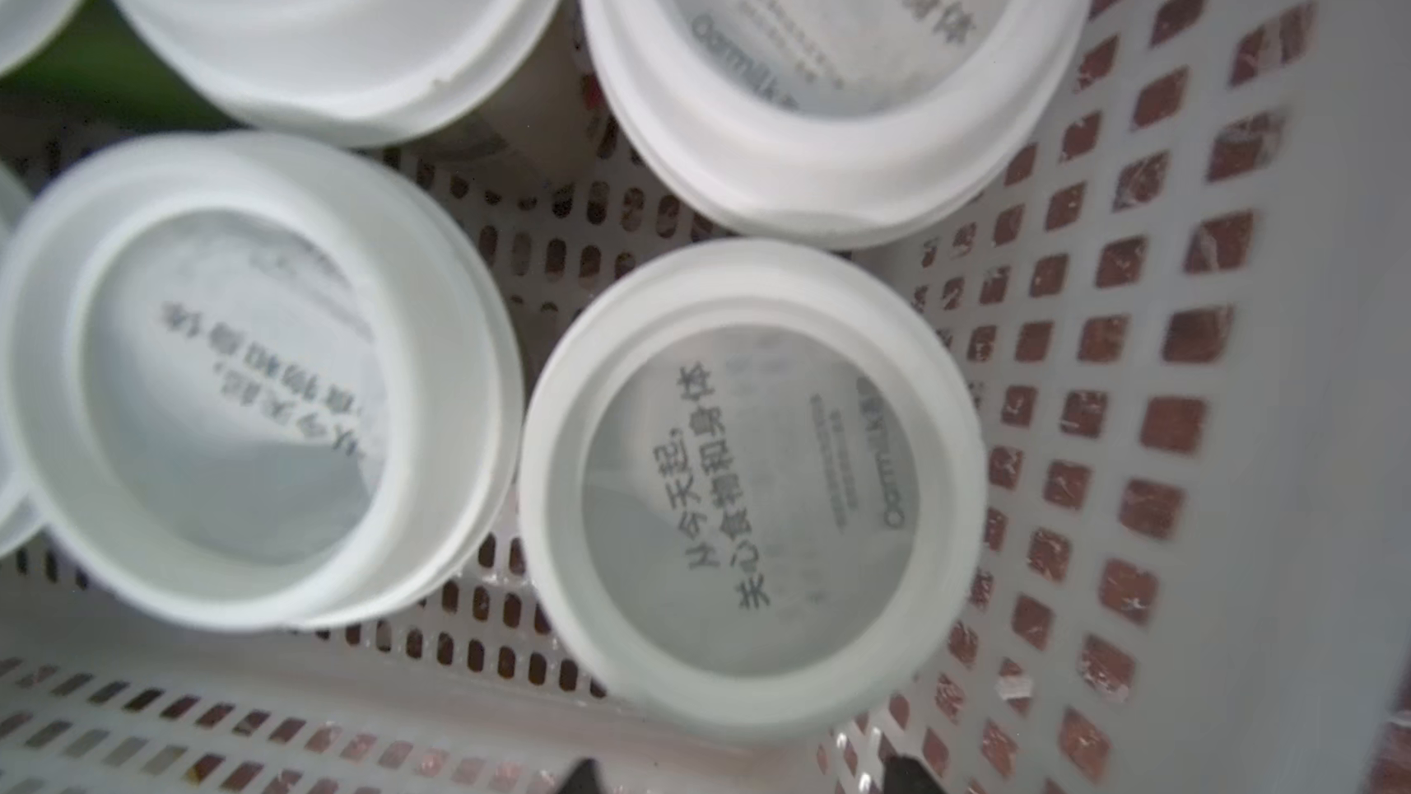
width (the yogurt cup @ (755,504))	7 centimeters
depth to the yogurt cup @ (755,504)	9 centimeters
